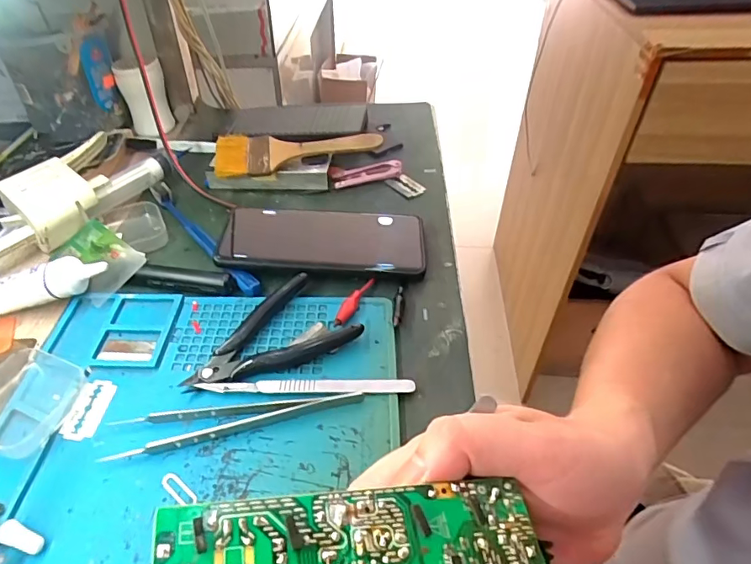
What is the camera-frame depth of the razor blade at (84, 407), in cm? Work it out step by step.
Opposite edges: (106, 380), (71, 440)
Physical size parallel to the image plane ≈ 4.4 cm
Apparent size = sqrt((106 - 71)^2 + (440 - 380)^2) = 69 px
Focal length ≈ 490 px
Depth = focal length * physical size / apparent size = 490 * 4.4 / 69 = 31.2 cm
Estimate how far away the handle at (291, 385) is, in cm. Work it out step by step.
Opposite edges: (193, 385), (416, 385)
Physical size parallel to the image plane ≈ 13.9 cm
Apparent size = 416 - 193 = 223 px
Depth = focal length * physical size / apparent size = 490 * 13.9 / 223 = 30.5 cm
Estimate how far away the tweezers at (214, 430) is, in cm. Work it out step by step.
Opposite edges: (99, 462), (363, 393)
Physical size parallel to the image plane ≈ 16.4 cm
Apparent size = sqrt((363 - 99)^2 + (462 - 393)^2) = 273 px
Depth = focal length * physical size / apparent size = 490 * 16.4 / 273 = 29.4 cm
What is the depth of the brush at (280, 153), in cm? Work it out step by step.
Opposite edges: (215, 148), (380, 146)
Physical size parallel to the image plane ≈ 16.4 cm
Apparent size = sqrt((380 - 215)^2 + (148 - 146)^2) = 165 px
Depth = focal length * physical size / apparent size = 490 * 16.4 / 165 = 48.7 cm
